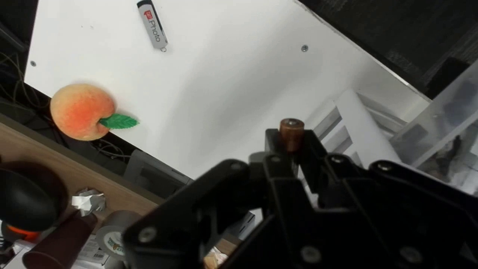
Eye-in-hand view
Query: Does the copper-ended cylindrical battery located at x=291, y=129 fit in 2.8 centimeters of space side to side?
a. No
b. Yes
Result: b
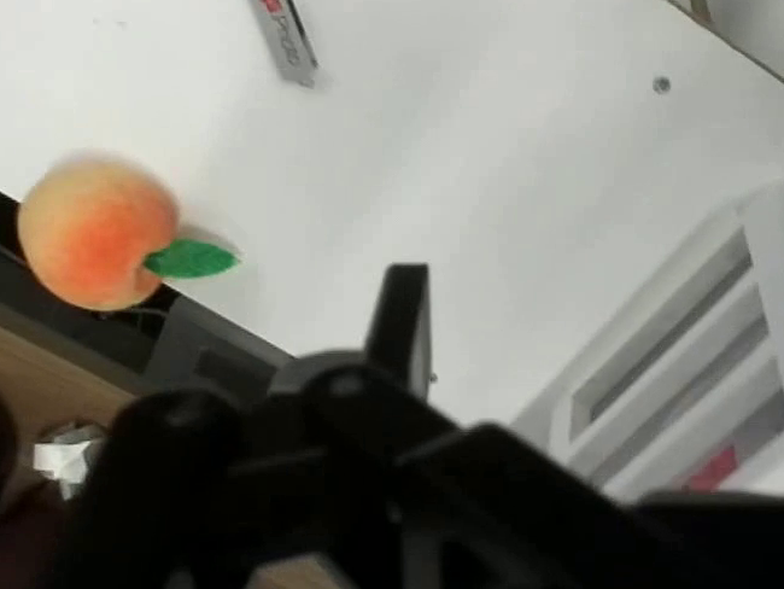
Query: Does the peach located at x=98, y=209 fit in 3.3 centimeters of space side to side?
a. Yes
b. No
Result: b
